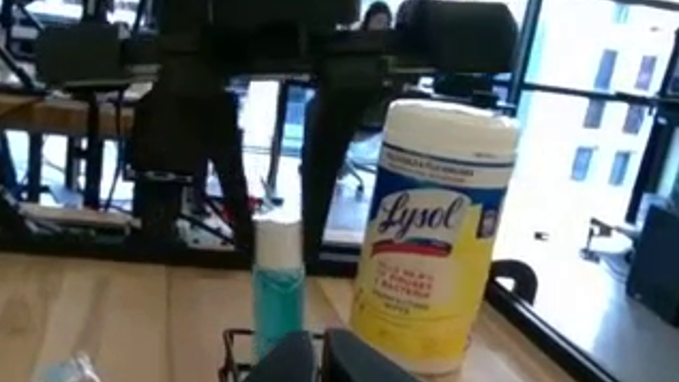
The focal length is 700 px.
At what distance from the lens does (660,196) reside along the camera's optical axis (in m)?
3.55

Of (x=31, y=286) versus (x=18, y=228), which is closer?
(x=31, y=286)

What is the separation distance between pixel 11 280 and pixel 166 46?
419 millimetres

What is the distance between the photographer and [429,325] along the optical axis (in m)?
0.56

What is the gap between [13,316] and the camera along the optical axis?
1.786 feet

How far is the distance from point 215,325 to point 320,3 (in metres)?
0.39

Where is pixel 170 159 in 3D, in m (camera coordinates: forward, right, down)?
(0.710, -0.176, -0.032)

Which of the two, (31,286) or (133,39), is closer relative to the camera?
(133,39)

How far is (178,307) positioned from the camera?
61.6 cm

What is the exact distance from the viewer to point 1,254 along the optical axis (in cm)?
66.6

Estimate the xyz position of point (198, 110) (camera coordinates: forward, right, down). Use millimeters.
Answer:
(301, -62, -35)

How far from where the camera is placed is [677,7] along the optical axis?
490.0cm

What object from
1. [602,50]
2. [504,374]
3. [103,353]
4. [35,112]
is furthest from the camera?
[602,50]

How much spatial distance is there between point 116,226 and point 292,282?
53.3 cm

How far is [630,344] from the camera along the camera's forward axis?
2921mm

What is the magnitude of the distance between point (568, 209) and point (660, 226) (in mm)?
1135

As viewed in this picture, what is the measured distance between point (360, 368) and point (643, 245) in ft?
12.09

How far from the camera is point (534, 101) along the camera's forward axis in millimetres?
4793

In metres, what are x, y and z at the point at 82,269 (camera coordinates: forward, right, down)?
(0.666, -0.256, 0.077)

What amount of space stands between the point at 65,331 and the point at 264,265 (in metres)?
0.34

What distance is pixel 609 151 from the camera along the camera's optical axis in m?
4.85

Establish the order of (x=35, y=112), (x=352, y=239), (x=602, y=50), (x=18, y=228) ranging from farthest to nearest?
(x=602, y=50), (x=35, y=112), (x=352, y=239), (x=18, y=228)
